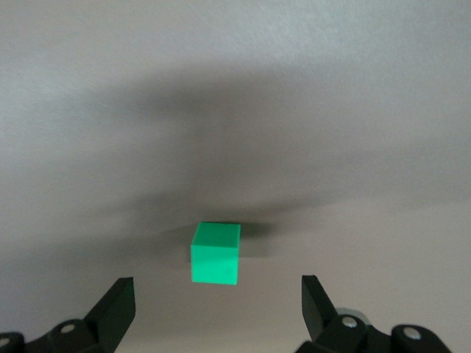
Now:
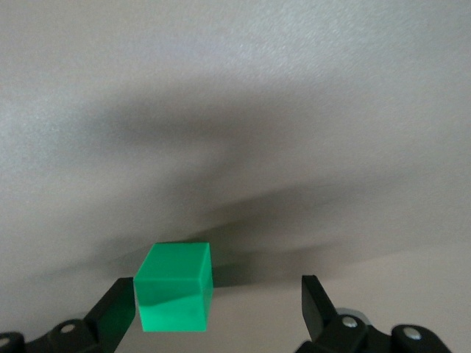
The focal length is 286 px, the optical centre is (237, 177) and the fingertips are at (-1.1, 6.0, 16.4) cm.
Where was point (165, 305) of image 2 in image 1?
[209, 264]
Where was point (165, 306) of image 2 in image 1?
[209, 265]
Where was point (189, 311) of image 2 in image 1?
[225, 270]
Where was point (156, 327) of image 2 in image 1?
[201, 279]
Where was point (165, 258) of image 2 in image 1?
[211, 233]
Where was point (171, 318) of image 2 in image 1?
[213, 273]
